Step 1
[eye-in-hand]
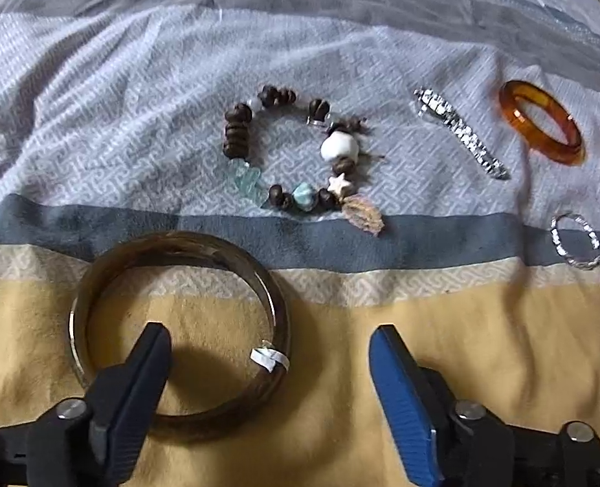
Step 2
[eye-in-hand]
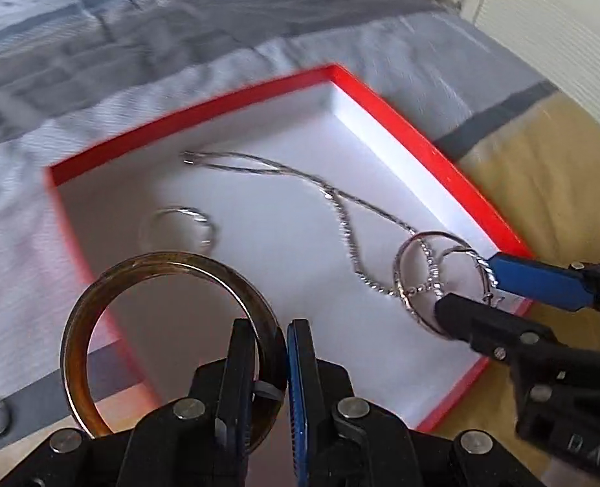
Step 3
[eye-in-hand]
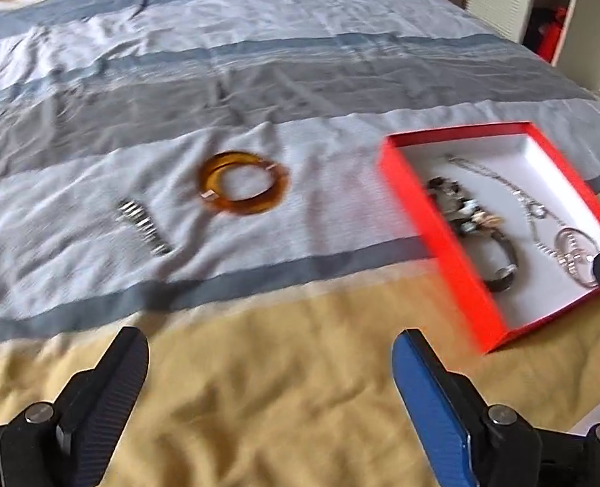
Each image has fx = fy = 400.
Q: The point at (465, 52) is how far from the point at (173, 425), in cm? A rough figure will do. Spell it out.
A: Seventy-four centimetres
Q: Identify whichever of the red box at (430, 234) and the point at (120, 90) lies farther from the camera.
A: The point at (120, 90)
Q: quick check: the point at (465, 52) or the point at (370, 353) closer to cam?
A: The point at (370, 353)
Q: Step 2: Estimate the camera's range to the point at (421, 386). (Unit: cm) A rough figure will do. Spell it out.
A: Nineteen centimetres
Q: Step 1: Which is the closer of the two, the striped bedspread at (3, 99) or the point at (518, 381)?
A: The point at (518, 381)
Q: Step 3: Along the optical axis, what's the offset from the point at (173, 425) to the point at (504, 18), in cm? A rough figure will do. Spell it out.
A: One hundred sixteen centimetres
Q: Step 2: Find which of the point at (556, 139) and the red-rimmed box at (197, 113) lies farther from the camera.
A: The point at (556, 139)
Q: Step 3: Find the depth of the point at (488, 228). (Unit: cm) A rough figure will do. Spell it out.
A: Thirty-three centimetres
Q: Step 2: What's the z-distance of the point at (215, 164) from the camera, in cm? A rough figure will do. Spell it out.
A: Twenty-four centimetres
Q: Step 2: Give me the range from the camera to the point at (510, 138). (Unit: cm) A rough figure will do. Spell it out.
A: Thirty-two centimetres
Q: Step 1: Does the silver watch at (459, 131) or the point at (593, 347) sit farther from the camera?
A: The silver watch at (459, 131)
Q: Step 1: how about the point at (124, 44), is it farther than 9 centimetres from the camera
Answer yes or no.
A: Yes
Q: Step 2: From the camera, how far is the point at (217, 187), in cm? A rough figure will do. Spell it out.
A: Twenty-three centimetres
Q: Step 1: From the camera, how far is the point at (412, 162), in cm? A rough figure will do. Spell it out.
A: Nineteen centimetres
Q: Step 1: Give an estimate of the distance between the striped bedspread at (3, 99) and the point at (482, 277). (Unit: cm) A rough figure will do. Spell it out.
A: Twenty-six centimetres
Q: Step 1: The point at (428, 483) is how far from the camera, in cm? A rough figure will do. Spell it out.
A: Six centimetres
